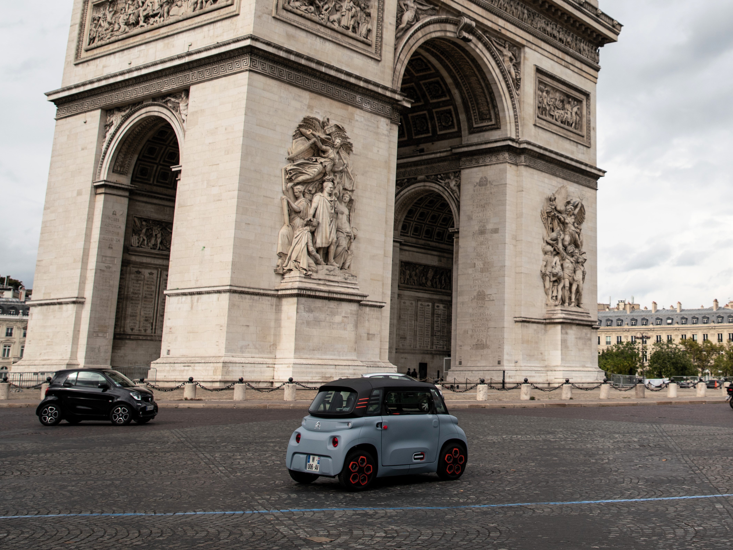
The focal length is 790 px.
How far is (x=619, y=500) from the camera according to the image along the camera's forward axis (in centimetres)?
889

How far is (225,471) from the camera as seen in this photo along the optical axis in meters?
10.4

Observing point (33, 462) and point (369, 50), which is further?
point (369, 50)

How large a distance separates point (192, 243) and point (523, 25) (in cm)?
1908

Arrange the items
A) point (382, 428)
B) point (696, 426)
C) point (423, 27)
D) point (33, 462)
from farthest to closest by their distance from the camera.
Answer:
point (423, 27) > point (696, 426) > point (33, 462) > point (382, 428)

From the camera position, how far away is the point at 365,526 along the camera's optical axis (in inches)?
292

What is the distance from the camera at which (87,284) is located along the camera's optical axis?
2819 centimetres

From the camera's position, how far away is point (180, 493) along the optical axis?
350 inches

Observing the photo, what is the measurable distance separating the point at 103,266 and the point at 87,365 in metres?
3.58

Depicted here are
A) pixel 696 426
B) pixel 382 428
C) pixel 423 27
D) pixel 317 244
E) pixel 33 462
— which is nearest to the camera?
pixel 382 428

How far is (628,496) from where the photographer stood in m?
9.16

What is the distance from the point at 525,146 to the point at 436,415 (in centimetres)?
2614

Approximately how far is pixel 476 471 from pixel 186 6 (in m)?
21.5

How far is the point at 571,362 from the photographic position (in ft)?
115

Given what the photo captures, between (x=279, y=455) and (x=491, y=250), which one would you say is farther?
(x=491, y=250)

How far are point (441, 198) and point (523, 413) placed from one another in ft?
57.7

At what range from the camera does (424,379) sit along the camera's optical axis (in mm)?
38416

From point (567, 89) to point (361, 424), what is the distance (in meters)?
32.2

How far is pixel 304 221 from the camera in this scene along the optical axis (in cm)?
2574

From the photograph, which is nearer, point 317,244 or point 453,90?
point 317,244

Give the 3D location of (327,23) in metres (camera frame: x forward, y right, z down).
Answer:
(27.26, -1.34, -8.67)

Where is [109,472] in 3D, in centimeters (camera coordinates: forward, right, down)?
(1028, -333, 256)

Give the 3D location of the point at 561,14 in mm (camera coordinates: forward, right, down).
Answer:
(37304, 9227, -12344)
